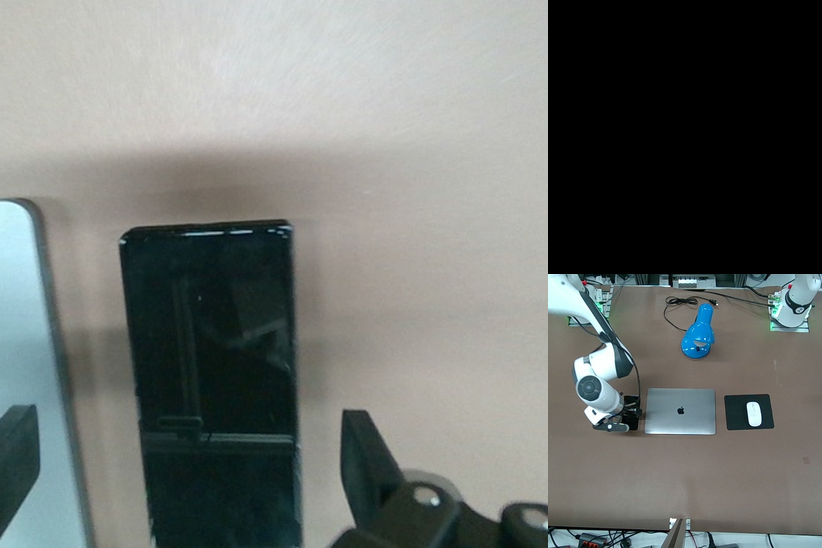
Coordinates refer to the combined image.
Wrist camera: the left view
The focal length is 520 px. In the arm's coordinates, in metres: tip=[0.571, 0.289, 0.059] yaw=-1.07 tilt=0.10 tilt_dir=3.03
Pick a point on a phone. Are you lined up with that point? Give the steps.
Phone: at (213, 378)
Going straight down, the gripper lands at: (208, 354)
Offset right in the picture ≈ 0.002 m
Offset up in the picture ≈ -0.011 m
Picture right, in the arm's axes = (cos(yaw), sin(yaw)) = (cos(-1.07), sin(-1.07)) = (0.480, -0.877)
Picture up, in the arm's axes = (-sin(yaw), cos(yaw)) = (0.877, 0.480)
Move = offset right × picture right + offset up × picture up = 0.002 × (0.480, -0.877) + (-0.011) × (0.877, 0.480) = (-0.009, -0.007) m
Goal = tip + move = (0.571, 0.289) + (-0.009, -0.007) = (0.562, 0.282) m
Distance to move = √((-0.009)² + (-0.007)²) = 0.011 m
Lined up (within 0.02 m)? 0.011 < 0.02, so yes
